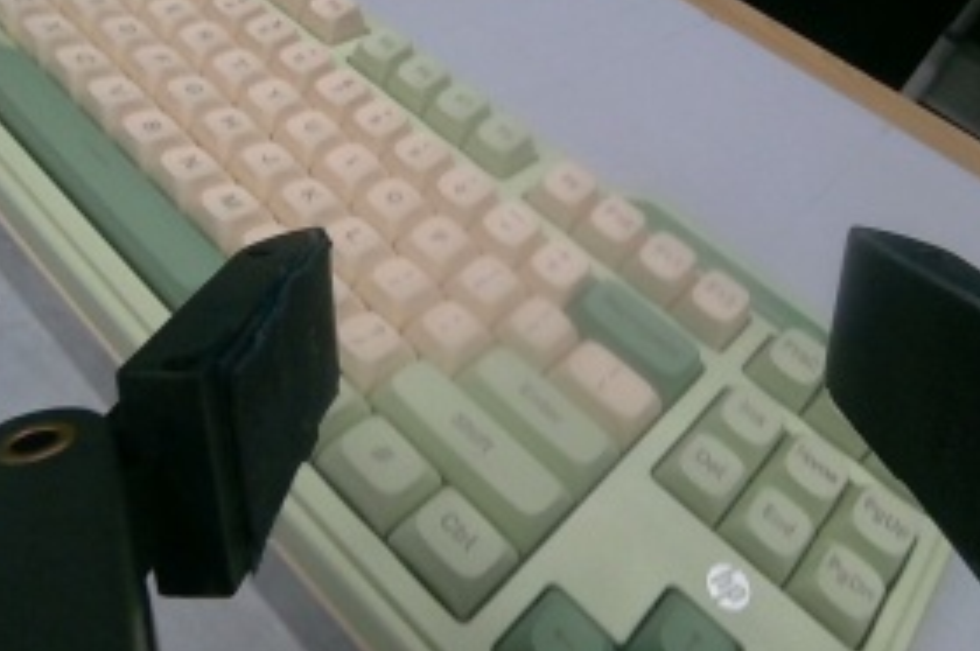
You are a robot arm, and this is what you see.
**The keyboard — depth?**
6.9 inches

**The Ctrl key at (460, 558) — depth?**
6.0 inches

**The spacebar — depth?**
7.5 inches

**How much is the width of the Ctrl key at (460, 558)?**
0.8 inches

